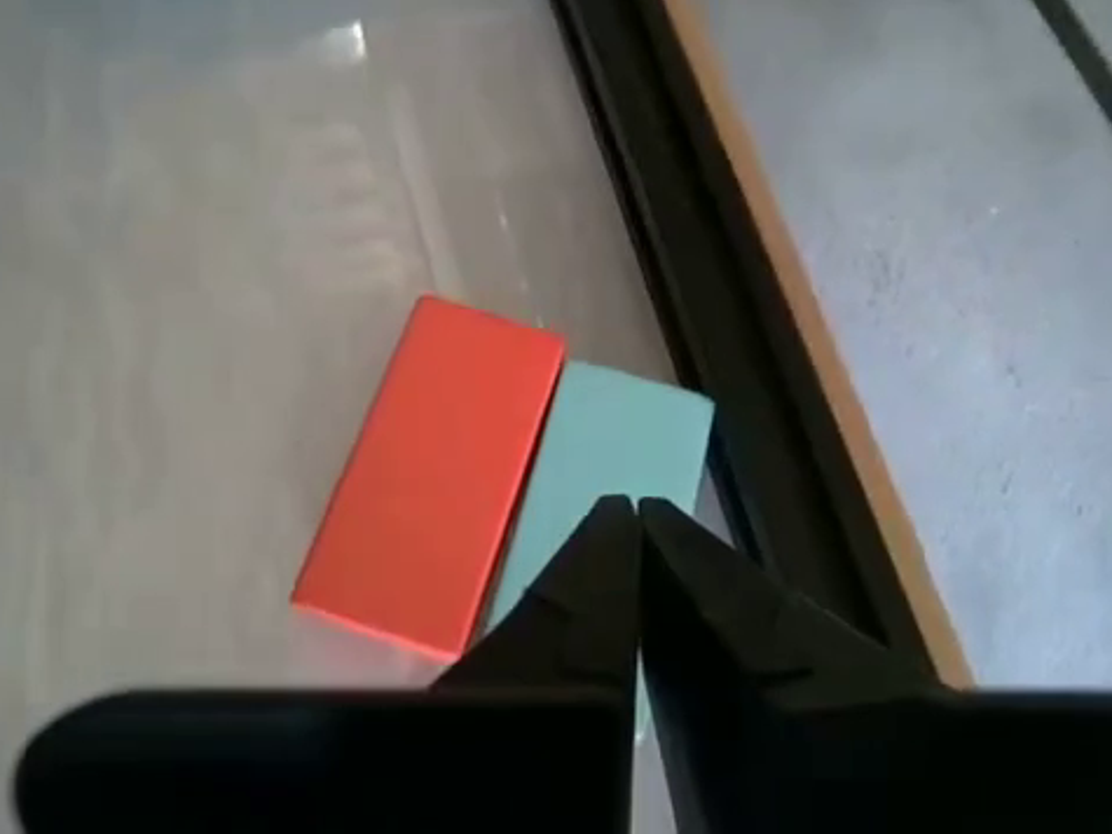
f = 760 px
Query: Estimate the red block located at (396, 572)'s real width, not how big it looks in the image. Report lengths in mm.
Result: Maybe 29 mm.
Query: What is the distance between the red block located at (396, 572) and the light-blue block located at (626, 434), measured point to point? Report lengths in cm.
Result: approx 4.6 cm
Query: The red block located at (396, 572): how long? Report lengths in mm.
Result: Approximately 59 mm.
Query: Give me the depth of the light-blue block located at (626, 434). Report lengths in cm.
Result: The light-blue block located at (626, 434) sits about 13.6 cm away.
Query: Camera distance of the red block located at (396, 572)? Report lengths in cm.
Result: Estimated at 12.4 cm.
